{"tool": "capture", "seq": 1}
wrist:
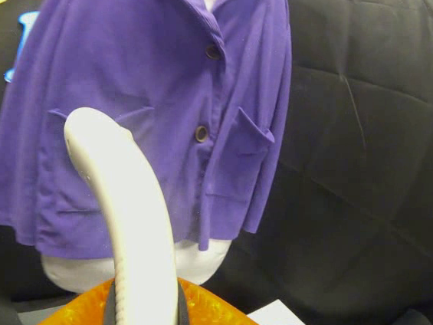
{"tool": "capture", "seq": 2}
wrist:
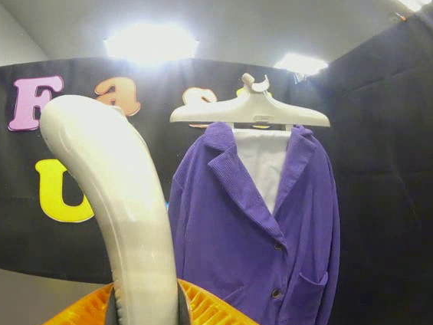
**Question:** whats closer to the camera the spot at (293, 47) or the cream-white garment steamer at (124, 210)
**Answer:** the cream-white garment steamer at (124, 210)

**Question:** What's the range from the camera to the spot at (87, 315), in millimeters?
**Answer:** 79 mm

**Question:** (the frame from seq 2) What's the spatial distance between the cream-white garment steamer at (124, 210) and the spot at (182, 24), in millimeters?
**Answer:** 2606 mm

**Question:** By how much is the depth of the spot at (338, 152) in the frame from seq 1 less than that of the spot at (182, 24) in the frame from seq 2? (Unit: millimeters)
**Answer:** 1606 mm

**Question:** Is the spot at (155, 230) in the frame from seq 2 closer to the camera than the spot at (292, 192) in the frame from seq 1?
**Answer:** yep

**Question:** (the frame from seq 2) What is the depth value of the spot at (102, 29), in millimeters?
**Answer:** 2080 mm

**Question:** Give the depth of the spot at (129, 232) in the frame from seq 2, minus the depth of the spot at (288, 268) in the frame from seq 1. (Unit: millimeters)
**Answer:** -536 mm

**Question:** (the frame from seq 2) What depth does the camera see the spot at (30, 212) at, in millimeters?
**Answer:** 620 mm

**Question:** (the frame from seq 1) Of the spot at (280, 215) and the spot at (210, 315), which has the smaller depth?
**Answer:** the spot at (210, 315)

